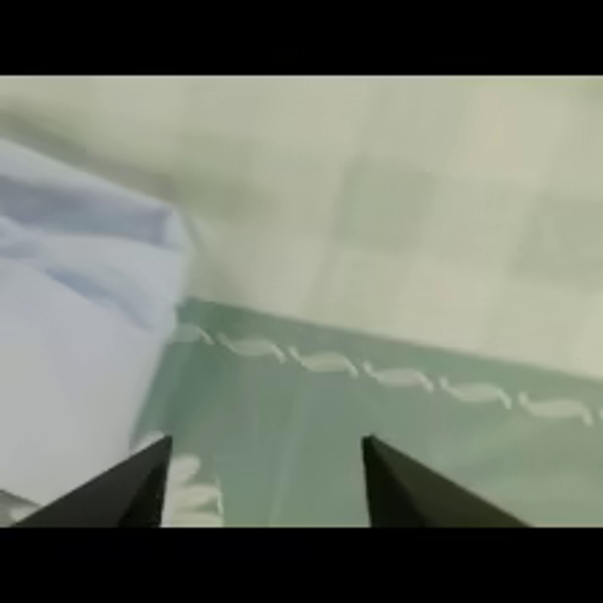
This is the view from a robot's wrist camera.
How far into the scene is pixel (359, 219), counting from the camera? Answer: About 271 mm.
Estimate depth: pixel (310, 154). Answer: Roughly 267 mm from the viewpoint.
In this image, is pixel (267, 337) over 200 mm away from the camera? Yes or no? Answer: Yes.
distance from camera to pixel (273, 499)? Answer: That's 323 mm.
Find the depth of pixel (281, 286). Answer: Roughly 286 mm.
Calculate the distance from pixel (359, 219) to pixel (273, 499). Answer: approx 151 mm
